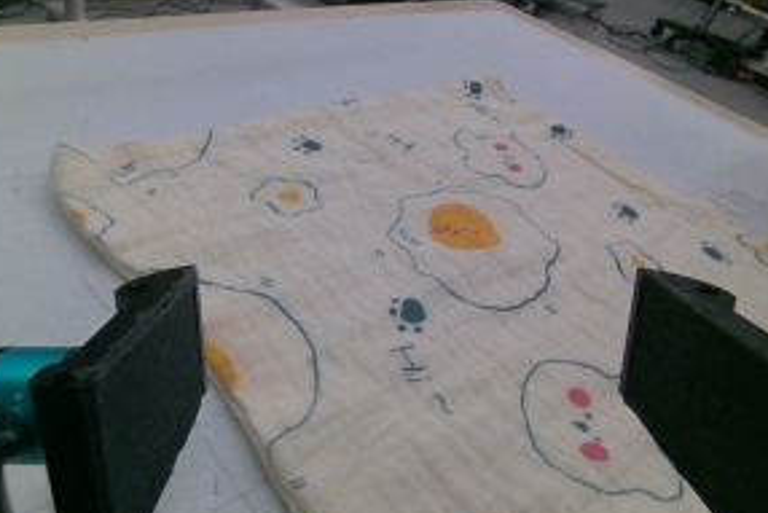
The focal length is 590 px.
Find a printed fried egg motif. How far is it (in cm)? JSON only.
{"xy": [468, 240], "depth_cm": 25.8}
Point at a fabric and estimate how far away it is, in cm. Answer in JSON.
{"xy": [417, 237], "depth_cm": 25.2}
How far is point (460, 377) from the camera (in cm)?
19.7
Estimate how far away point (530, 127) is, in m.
0.36
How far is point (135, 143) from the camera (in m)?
0.26
